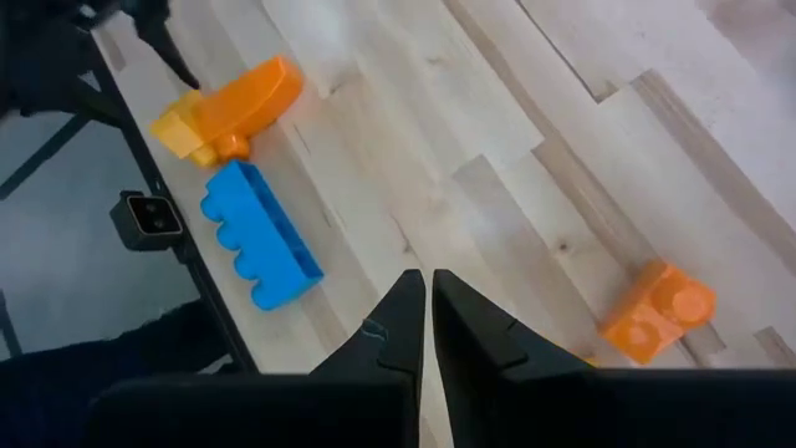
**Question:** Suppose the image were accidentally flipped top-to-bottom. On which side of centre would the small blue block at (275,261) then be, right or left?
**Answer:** left

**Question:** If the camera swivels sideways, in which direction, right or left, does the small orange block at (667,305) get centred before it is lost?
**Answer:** right

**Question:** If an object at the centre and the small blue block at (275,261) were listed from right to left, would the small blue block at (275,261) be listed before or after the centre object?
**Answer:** after

